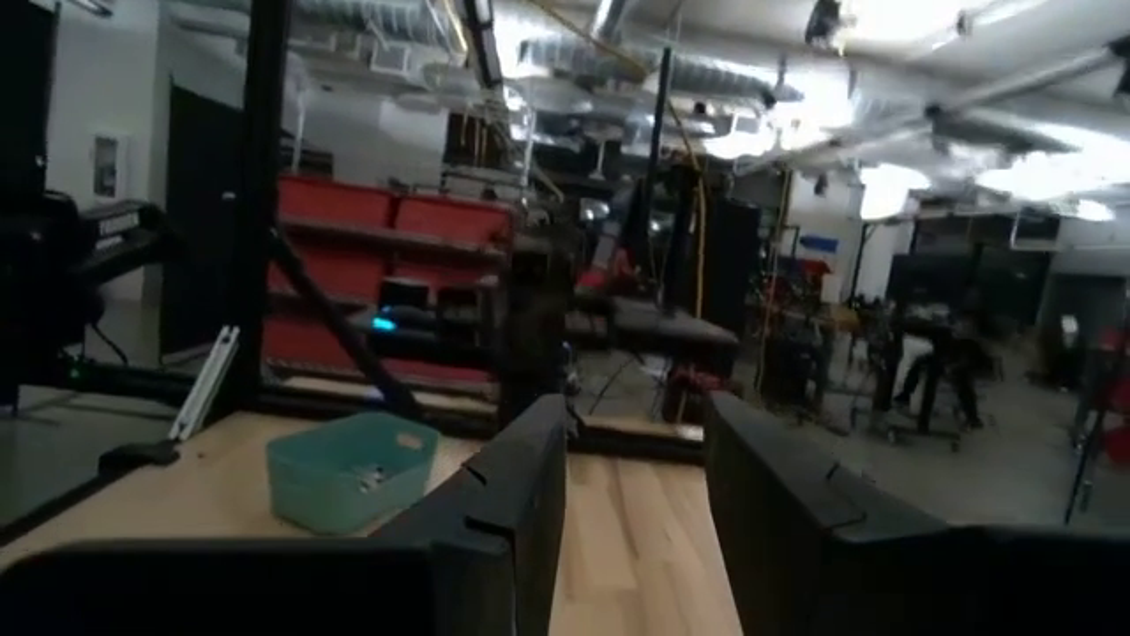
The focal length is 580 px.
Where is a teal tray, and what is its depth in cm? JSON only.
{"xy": [359, 458], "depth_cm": 60.3}
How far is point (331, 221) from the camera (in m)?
2.43
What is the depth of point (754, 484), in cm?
7.8
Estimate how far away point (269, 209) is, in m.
0.70
